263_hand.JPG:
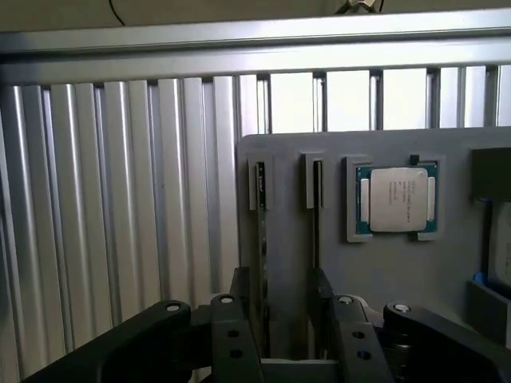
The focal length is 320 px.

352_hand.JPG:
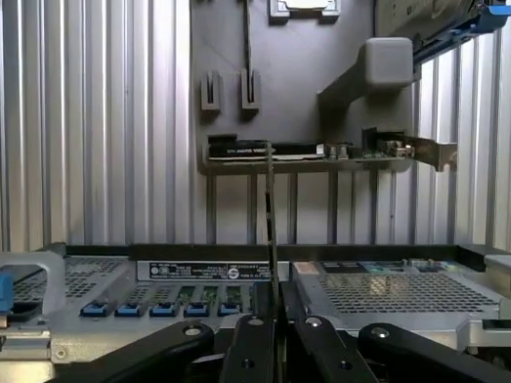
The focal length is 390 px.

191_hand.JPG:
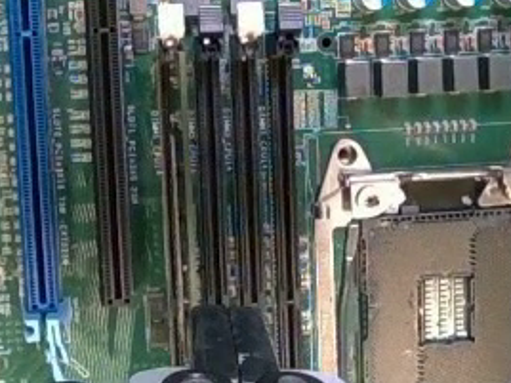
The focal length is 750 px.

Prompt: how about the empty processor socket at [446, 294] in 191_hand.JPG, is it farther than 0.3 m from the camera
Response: no

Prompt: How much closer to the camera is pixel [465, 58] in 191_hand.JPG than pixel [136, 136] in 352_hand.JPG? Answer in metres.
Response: 0.149 m

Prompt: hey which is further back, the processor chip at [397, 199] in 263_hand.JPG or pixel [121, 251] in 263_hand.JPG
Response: pixel [121, 251] in 263_hand.JPG

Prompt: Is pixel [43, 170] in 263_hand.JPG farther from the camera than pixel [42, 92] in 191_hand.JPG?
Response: yes

